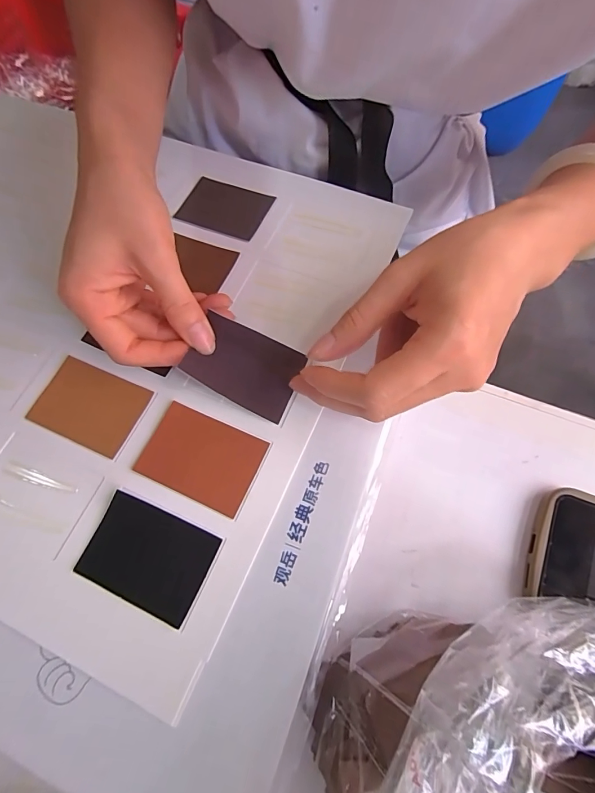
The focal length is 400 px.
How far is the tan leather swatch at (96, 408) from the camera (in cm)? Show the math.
Edges: (47, 385), (134, 426)
Actual span ≈ 6.1 cm
Span in pixels = sqrt((134 - 47)^2 + (426 - 385)^2) = 96 px
Distance = focal length * actual span / span in pixels = 400 * 6.1 / 96 = 25.4 cm
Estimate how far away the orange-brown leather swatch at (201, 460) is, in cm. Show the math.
Edges: (151, 434), (251, 484)
Actual span ≈ 6.6 cm
Span in pixels = sqrt((251 - 151)^2 + (484 - 434)^2) = 112 px
Distance = focal length * actual span / span in pixels = 400 * 6.6 / 112 = 23.6 cm
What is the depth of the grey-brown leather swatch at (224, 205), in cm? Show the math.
Edges: (186, 197), (262, 220)
Actual span ≈ 6.2 cm
Span in pixels = sqrt((262 - 186)^2 + (220 - 197)^2) = 79 px
Distance = focal length * actual span / span in pixels = 400 * 6.2 / 79 = 31.4 cm
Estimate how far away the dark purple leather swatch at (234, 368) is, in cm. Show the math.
Edges: (188, 350), (289, 401)
Actual span ≈ 6.9 cm
Span in pixels = sqrt((289 - 188)^2 + (401 - 350)^2) = 113 px
Distance = focal length * actual span / span in pixels = 400 * 6.9 / 113 = 24.4 cm
